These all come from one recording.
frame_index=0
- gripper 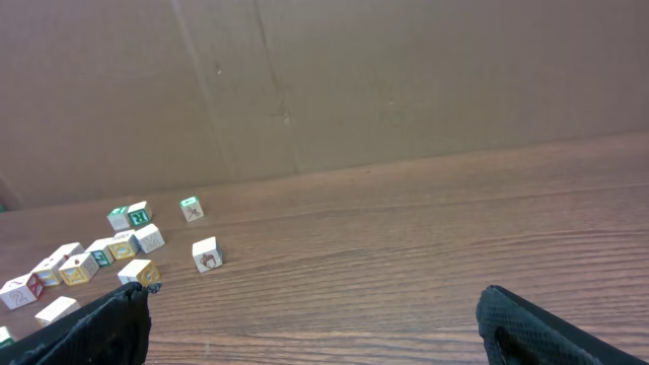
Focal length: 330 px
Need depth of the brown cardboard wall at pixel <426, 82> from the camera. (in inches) roughly 21.5 inches
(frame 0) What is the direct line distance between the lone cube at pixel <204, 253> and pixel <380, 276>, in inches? roughly 8.7 inches
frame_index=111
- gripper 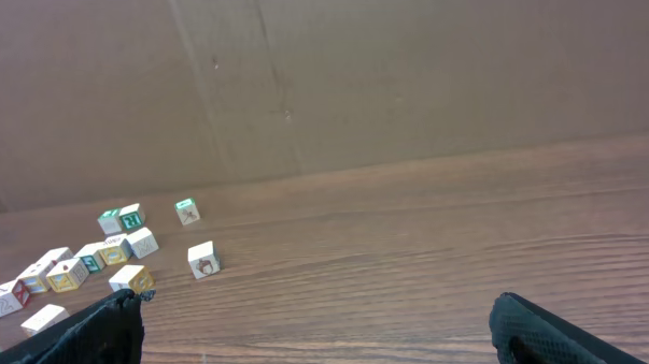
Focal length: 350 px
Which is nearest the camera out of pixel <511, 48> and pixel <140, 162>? pixel <511, 48>
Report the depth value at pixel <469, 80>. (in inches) roughly 21.3 inches
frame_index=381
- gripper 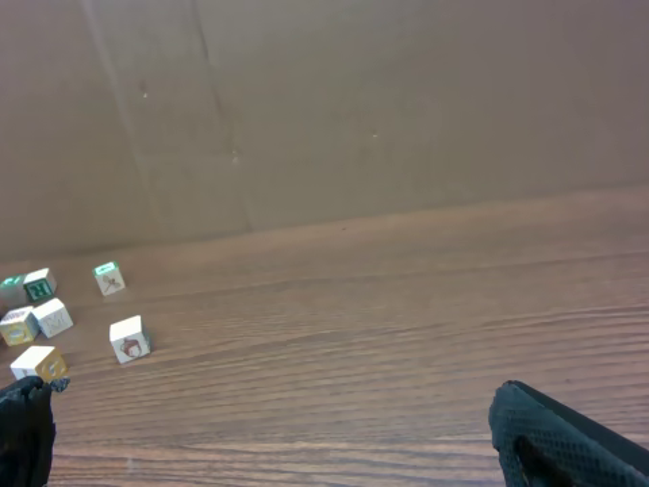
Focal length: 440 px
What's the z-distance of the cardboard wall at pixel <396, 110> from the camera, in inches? roughly 22.1 inches
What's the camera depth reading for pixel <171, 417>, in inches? roughly 13.3 inches
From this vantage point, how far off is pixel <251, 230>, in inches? roughly 25.6 inches
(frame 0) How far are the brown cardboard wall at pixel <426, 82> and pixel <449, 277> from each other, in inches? roughly 13.4 inches
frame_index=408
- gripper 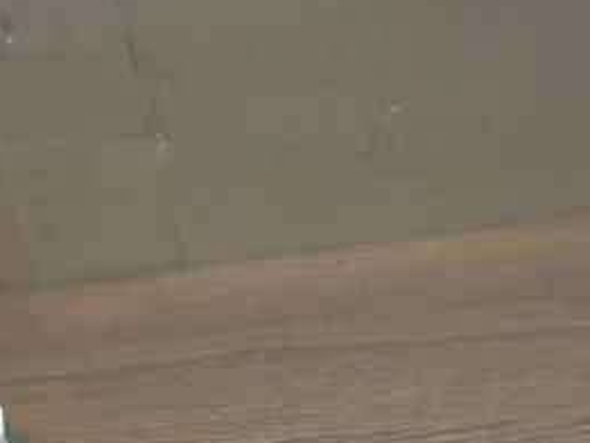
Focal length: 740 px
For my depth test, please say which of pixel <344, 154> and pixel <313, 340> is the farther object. pixel <344, 154>
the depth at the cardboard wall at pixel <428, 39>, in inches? roughly 22.3 inches
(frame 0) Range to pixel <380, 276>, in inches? roughly 14.0 inches
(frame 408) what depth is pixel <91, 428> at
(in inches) roughly 17.3 inches
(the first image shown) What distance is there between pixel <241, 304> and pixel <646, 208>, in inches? roughly 18.2 inches
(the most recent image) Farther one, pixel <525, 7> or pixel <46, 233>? pixel <46, 233>
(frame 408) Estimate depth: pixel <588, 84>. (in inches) roughly 22.5 inches
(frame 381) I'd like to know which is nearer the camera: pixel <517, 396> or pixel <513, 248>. pixel <517, 396>
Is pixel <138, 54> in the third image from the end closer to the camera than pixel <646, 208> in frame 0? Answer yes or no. no
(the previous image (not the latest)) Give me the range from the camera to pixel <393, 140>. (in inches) roughly 22.8 inches
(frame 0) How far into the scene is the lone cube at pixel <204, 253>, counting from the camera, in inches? roughly 16.4 inches
